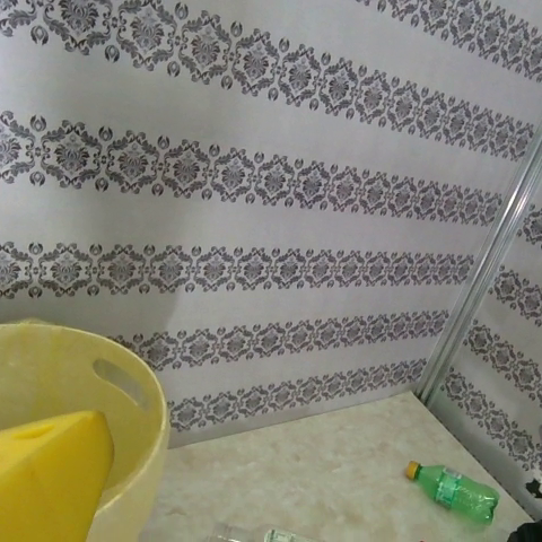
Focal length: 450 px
Edge to edge, the green bottle spans 2.5 in.
Taking its longest dimension, the green bottle measures about 6.3 in.
Looking through the camera, the green bottle is about 30.1 in away.
